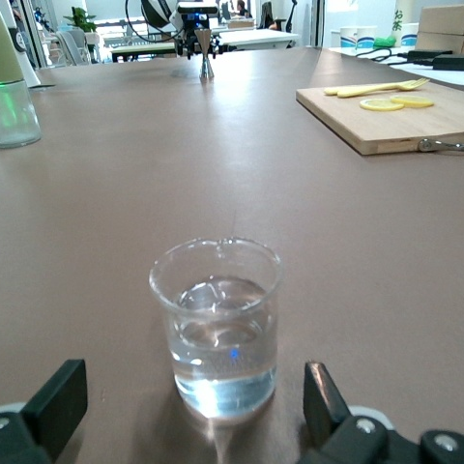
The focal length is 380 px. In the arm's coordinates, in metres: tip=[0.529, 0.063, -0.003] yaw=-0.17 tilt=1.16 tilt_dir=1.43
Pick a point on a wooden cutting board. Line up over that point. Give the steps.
Wooden cutting board: pixel (415, 121)
Going straight down, the gripper lands at: (200, 380)
Offset right in the image ≈ 0.246 m
Offset up in the image ≈ 0.336 m
Image right, in the arm's axes = (cos(yaw), sin(yaw)) = (cos(-0.17), sin(-0.17)) = (0.986, -0.169)
Image up, in the arm's axes = (-sin(yaw), cos(yaw)) = (0.169, 0.986)
Move = offset right × image right + offset up × image up = 0.246 × (0.986, -0.169) + 0.336 × (0.169, 0.986) = (0.299, 0.290) m
Goal = tip + move = (0.529, 0.063) + (0.299, 0.290) = (0.828, 0.353) m
Length of the move = √(0.299² + 0.290²) = 0.417 m
Lined up already (within 0.02 m)? 0.417 ≥ 0.02, so no
